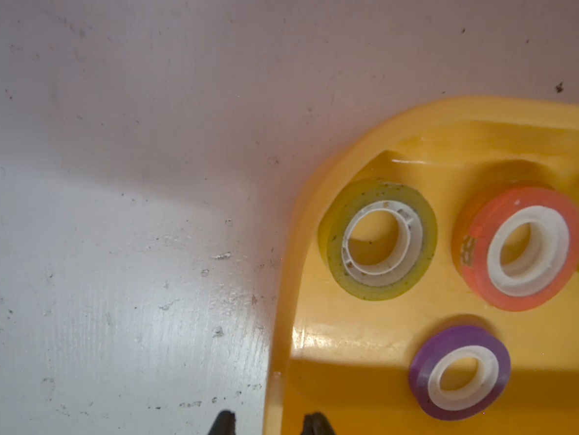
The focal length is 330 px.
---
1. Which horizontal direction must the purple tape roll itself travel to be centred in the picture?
left
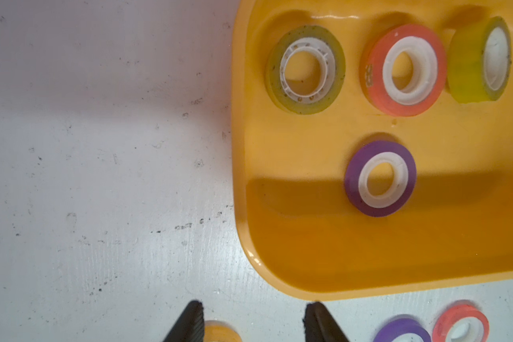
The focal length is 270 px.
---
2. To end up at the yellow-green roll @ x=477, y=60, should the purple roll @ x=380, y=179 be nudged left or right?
right
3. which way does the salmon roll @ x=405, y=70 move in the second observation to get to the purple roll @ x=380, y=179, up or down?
down
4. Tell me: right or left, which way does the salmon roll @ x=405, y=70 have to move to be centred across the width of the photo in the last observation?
left
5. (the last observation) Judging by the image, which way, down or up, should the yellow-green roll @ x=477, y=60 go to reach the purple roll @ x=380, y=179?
down
